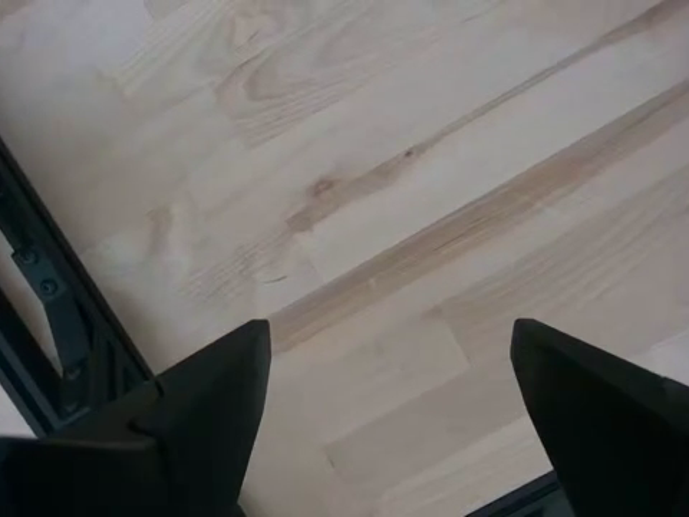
- How far does the camera sit from the surface at 487,490?
- 0.313m
- What's the distance to the surface at 141,173 from the camera position?
- 0.292m
- How far back from the lens is the surface at 246,484?
- 0.318m
- dist the surface at 294,65 to the surface at 83,160?
- 0.144m
- Is the surface at 251,132 more distant from the camera than 0.6m? Yes or no?
- no
- What's the camera's distance to the surface at 22,49?
- 0.285m
- Now find how far the surface at 22,49 is from the surface at 251,132.
- 0.148m
